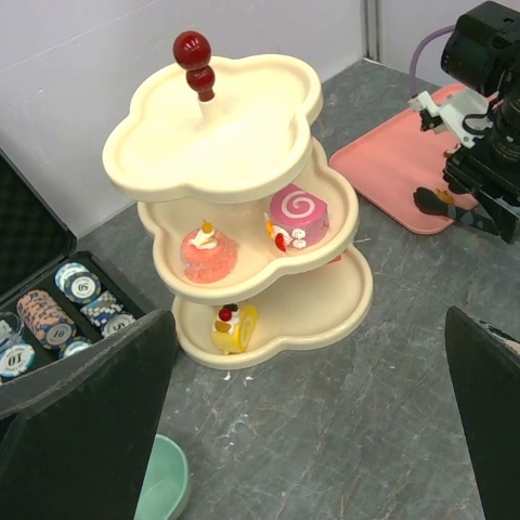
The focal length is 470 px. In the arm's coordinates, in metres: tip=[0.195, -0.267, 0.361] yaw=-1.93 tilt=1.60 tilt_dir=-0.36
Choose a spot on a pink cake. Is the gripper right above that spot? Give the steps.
Pink cake: at (206, 250)
Where the gripper would land: below the picture
Offset right in the picture: about -0.124 m
Offset up in the picture: about 0.216 m
Picture right, in the arm's axes = (cos(yaw), sin(yaw)) = (cos(-1.93), sin(-1.93)) = (-0.352, -0.936)
Picture up, in the arm's axes = (-sin(yaw), cos(yaw)) = (0.936, -0.352)
Move = offset right * picture right + offset up * picture up = -0.124 * (-0.352, -0.936) + 0.216 * (0.936, -0.352) = (0.246, 0.040) m
New position = tip + move = (0.195, -0.267) + (0.246, 0.040) = (0.441, -0.227) m
Distance to move = sqrt(0.246^2 + 0.040^2) = 0.249 m
Lined up (within 0.02 m)? 0.249 >= 0.02, so no
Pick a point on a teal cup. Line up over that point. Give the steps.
Teal cup: at (164, 490)
Where the gripper would land: below the picture
Offset right in the picture: about -0.186 m
Offset up in the picture: about 0.047 m
Picture right, in the arm's axes = (cos(yaw), sin(yaw)) = (cos(-1.93), sin(-1.93)) = (-0.352, -0.936)
Picture up, in the arm's axes = (-sin(yaw), cos(yaw)) = (0.936, -0.352)
Move = offset right * picture right + offset up * picture up = -0.186 * (-0.352, -0.936) + 0.047 * (0.936, -0.352) = (0.109, 0.158) m
New position = tip + move = (0.195, -0.267) + (0.109, 0.158) = (0.304, -0.109) m
Distance to move = sqrt(0.109^2 + 0.158^2) = 0.192 m
Already lined up (within 0.02 m)? 0.192 >= 0.02, so no
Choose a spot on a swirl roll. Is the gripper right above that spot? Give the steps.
Swirl roll: at (298, 213)
Where the gripper would land: below the picture
Offset right in the picture: about -0.035 m
Offset up in the picture: about 0.246 m
Picture right, in the arm's axes = (cos(yaw), sin(yaw)) = (cos(-1.93), sin(-1.93)) = (-0.352, -0.936)
Picture up, in the arm's axes = (-sin(yaw), cos(yaw)) = (0.936, -0.352)
Move = offset right * picture right + offset up * picture up = -0.035 * (-0.352, -0.936) + 0.246 * (0.936, -0.352) = (0.243, -0.054) m
New position = tip + move = (0.195, -0.267) + (0.243, -0.054) = (0.438, -0.321) m
Distance to move = sqrt(0.243^2 + (-0.054)^2) = 0.249 m
Lined up (within 0.02 m)? 0.249 >= 0.02, so no
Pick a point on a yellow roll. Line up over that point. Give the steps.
Yellow roll: at (233, 324)
Where the gripper would land: below the picture
Offset right in the picture: about -0.122 m
Offset up in the picture: about 0.201 m
Picture right, in the arm's axes = (cos(yaw), sin(yaw)) = (cos(-1.93), sin(-1.93)) = (-0.352, -0.936)
Picture up, in the arm's axes = (-sin(yaw), cos(yaw)) = (0.936, -0.352)
Move = offset right * picture right + offset up * picture up = -0.122 * (-0.352, -0.936) + 0.201 * (0.936, -0.352) = (0.231, 0.043) m
New position = tip + move = (0.195, -0.267) + (0.231, 0.043) = (0.426, -0.224) m
Distance to move = sqrt(0.231^2 + 0.043^2) = 0.235 m
Already lined up (within 0.02 m)? 0.235 >= 0.02, so no
